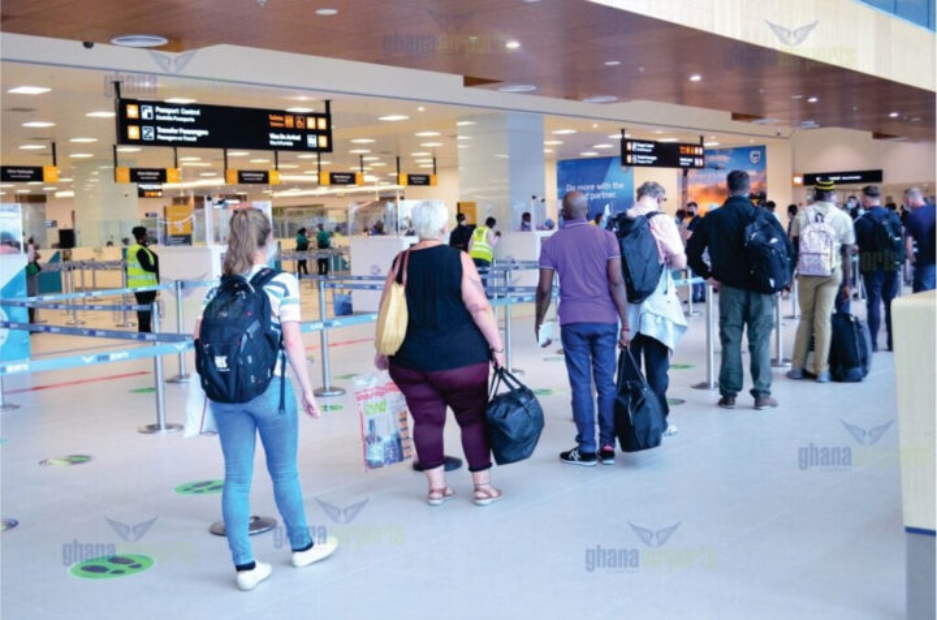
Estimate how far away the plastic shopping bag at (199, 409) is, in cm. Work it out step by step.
Opposite edges: (192, 372), (201, 434)
True size ≈ 26.7 cm
Size in the image = sqrt((201 - 192)^2 + (434 - 372)^2) = 63 px
Focal length ≈ 1020 px
Depth = focal length * true size / size in the image = 1020 * 26.7 / 63 = 432.3 cm
